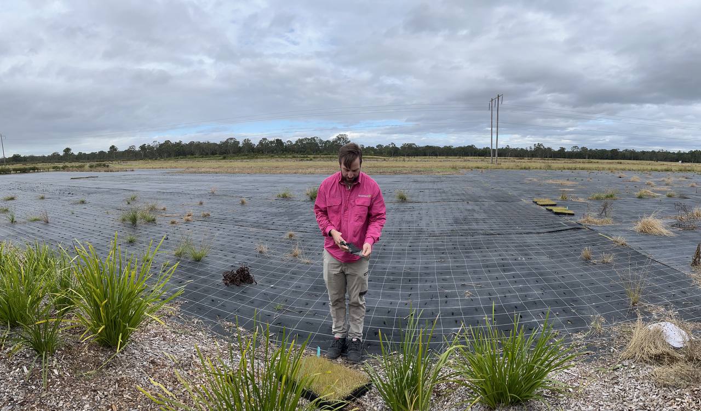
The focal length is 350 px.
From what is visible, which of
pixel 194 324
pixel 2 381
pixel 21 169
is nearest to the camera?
pixel 2 381

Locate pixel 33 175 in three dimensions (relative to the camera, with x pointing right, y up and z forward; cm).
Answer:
(-2822, 263, 3148)

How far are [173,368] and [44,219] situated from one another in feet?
28.8

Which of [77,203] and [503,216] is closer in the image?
[503,216]

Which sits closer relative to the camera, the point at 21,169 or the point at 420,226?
the point at 420,226

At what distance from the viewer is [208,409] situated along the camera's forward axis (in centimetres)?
170

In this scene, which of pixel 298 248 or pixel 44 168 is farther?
pixel 44 168

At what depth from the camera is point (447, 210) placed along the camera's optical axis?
32.0ft

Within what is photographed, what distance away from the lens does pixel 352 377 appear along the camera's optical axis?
2.61 m

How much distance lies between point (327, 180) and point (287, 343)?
1635 mm

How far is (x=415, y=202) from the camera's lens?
11.5 metres

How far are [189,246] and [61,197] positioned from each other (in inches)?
441

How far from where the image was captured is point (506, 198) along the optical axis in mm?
11984

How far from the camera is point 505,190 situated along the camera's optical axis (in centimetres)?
1459

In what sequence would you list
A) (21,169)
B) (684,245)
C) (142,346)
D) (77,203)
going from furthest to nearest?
(21,169) > (77,203) > (684,245) > (142,346)

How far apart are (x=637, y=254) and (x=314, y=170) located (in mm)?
26994

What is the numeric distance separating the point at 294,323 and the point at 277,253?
8.42 ft

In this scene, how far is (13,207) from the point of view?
11453mm

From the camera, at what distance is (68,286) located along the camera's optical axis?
10.2 ft

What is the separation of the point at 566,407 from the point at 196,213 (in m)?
9.62

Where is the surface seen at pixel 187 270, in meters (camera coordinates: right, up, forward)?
(-2.40, -0.95, 5.19)

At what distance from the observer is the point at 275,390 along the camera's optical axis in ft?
5.77

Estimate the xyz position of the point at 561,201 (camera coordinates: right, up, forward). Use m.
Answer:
(6.80, 0.14, 11.42)
